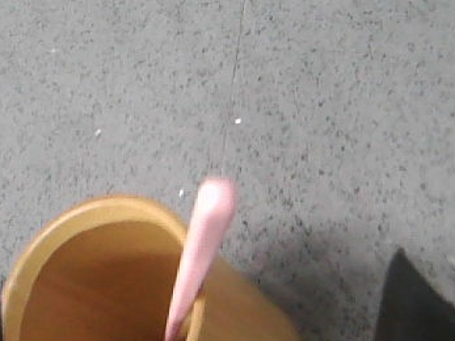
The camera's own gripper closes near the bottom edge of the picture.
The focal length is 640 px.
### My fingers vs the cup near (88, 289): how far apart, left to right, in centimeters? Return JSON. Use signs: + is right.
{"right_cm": -3.9}

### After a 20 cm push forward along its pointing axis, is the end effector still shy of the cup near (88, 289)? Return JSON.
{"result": false}

